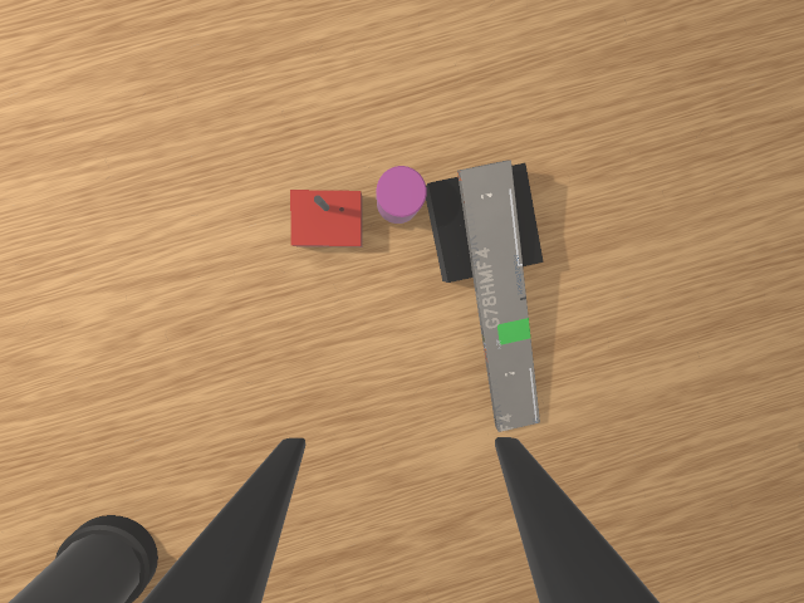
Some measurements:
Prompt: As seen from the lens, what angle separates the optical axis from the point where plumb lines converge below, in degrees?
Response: 6

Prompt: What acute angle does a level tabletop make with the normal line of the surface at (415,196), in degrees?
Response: 90

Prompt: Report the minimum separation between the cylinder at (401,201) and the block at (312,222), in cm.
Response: 1.4

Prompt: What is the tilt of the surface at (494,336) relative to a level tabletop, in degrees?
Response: 13

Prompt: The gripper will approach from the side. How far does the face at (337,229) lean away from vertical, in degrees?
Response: 90

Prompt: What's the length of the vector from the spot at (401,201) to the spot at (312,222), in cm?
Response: 8.9

